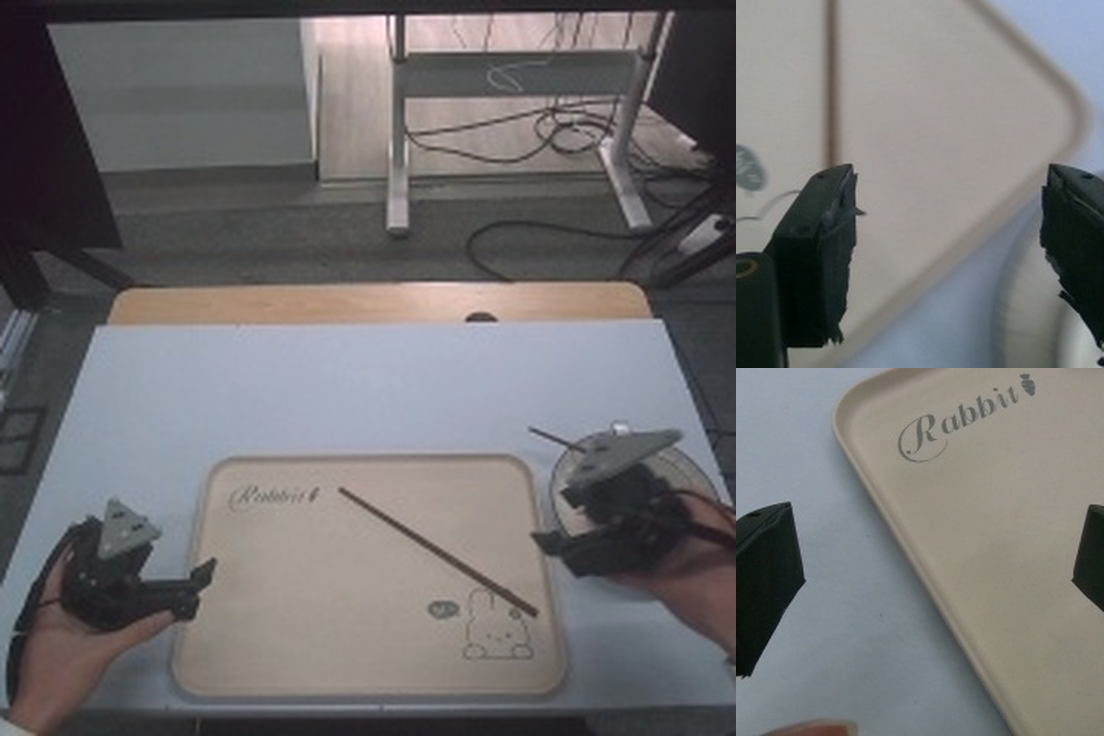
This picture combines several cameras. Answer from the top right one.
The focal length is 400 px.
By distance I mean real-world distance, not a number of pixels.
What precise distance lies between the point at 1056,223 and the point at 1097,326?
0.079ft

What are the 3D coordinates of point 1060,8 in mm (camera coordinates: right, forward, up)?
(98, 275, 122)

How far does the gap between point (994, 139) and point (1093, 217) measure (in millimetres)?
163

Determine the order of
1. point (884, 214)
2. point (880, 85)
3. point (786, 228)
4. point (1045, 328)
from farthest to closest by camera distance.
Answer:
point (880, 85) > point (884, 214) > point (1045, 328) > point (786, 228)

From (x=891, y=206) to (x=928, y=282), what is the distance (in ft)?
0.148

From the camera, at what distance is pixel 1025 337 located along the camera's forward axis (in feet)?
0.602

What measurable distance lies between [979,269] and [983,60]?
0.131 metres

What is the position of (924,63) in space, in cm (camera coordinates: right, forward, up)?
(0.3, 25.1, 7.6)

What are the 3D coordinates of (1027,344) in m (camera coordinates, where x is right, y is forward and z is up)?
(0.048, 0.182, -0.073)

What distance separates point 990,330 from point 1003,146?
0.103m

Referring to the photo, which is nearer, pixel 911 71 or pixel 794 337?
pixel 794 337

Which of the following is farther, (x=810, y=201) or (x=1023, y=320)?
(x=1023, y=320)

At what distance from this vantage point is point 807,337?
7.6 centimetres

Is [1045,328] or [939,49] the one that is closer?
[1045,328]

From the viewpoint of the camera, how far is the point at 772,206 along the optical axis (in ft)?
0.713

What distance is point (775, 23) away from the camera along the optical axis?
0.832 ft

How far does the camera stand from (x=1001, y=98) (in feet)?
0.808

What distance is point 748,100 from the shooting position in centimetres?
23.5

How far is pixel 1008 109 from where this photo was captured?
0.245m

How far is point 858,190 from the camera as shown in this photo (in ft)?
0.734

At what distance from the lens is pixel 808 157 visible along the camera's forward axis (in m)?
0.227

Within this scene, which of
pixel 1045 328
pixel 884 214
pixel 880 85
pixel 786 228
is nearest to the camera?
pixel 786 228

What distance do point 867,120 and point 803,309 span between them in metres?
0.174
